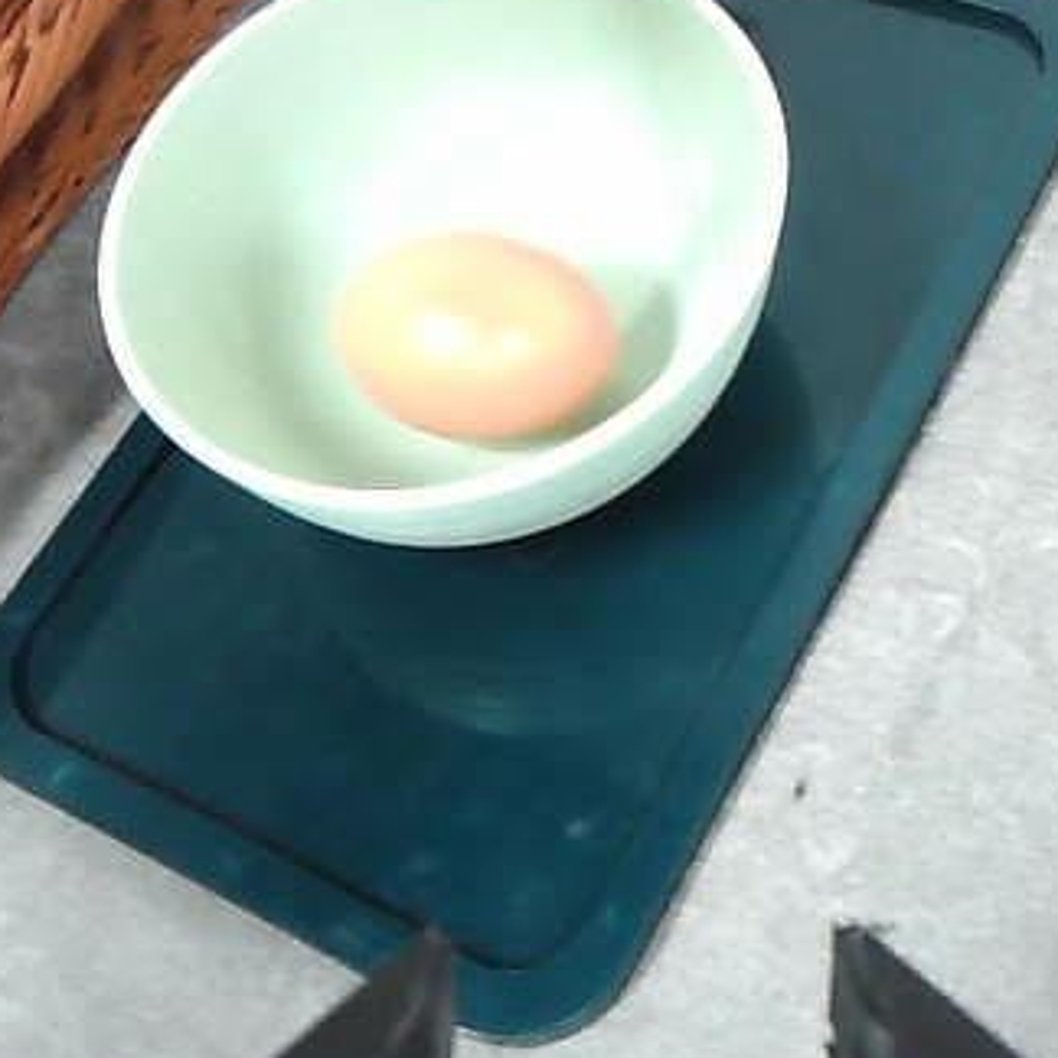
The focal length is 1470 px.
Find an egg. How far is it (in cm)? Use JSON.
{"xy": [471, 334], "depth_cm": 29.2}
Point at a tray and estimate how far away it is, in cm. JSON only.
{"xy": [380, 742], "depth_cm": 30.3}
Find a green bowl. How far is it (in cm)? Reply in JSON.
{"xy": [537, 89], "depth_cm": 32.2}
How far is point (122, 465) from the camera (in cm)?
34.0
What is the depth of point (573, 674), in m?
0.302
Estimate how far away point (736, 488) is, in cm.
31.3
